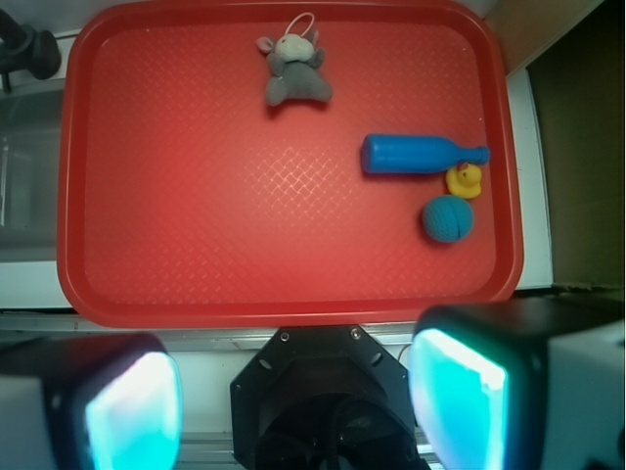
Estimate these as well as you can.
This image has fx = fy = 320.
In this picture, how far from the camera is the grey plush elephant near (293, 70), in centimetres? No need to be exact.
about 27 centimetres
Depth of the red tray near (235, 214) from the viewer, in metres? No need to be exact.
about 0.29 metres
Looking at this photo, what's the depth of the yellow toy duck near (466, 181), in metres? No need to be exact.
about 0.28 metres
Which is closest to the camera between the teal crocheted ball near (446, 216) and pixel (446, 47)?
the teal crocheted ball near (446, 216)
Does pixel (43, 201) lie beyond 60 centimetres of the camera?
no
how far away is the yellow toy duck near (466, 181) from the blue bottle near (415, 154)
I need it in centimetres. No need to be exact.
about 5 centimetres
